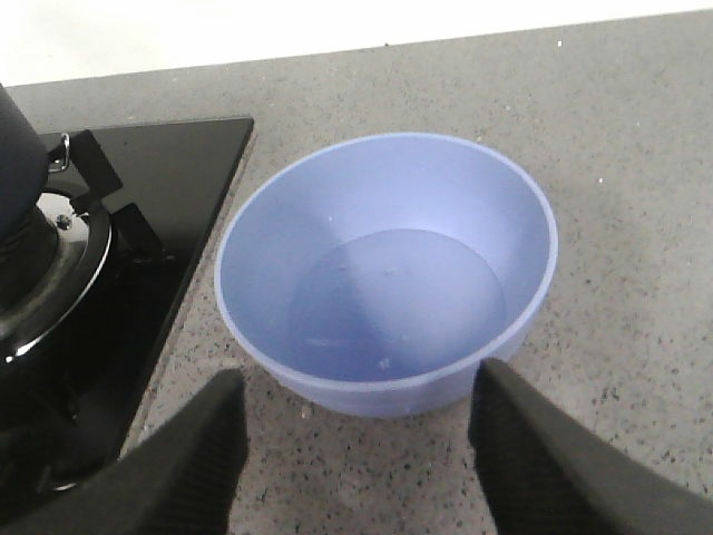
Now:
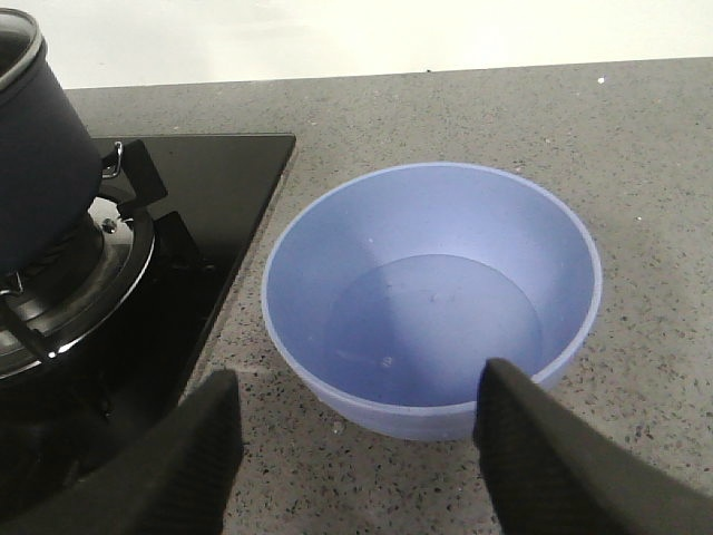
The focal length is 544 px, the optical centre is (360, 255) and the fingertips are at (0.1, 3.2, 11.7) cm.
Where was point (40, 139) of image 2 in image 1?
out of view
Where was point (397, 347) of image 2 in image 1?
[362, 325]
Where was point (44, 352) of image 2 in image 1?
[2, 357]
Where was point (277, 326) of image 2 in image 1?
[234, 313]
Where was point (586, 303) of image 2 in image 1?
[543, 268]
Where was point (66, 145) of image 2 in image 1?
[8, 141]
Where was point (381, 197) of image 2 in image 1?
[338, 173]
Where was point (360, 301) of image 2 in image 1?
[323, 282]
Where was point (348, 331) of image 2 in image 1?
[311, 313]
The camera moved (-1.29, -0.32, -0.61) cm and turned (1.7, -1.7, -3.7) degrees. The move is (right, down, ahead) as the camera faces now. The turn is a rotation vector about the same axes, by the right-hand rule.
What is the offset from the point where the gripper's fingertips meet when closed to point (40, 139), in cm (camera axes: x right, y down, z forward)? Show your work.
Match in image 1: out of view, so can't triangulate
Estimated depth ~ 28.3 cm
Right of the camera ~ -16.5 cm
Down from the camera ~ -6.0 cm
Offset = (right, down, depth) - fingertips = (-16.5, -6.0, 28.3) - (0.1, 3.2, 11.7) = (-16.6, -9.2, 16.6) cm
Between the fingers? no
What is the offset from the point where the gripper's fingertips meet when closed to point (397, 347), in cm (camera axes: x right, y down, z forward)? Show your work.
Match in image 1: (362, 325)
Lens distortion: small
With the camera's turn undone = (362, 325) rotated by (-1.7, 1.7, 3.7) degrees = (373, 342)
Shift in x = 373 - 397 = -24 px
Pixels from centre = 373 - 360 = 13 px
Depth = (focal length * move right - pixels from centre * move ahead) / shift = (544 * (-1.29) - 13 * (-0.61)) / (-24) = (-701.76 - (-7.93)) / (-24) = -693.83 / (-24) = 28.9 cm
Right of the camera = (x - centre x) * depth / focal length = (397 - 360) * 28.9 / 544 = 2.0 cm
Down from the camera = (y - centre y) * depth / focal length = (347 - 255) * 28.9 / 544 = 4.9 cm
Offset = (right, down, depth) - fingertips = (2.0, 4.9, 28.9) - (0.1, 3.2, 11.7) = (1.9, 1.7, 17.2) cm
Between the fingers? no
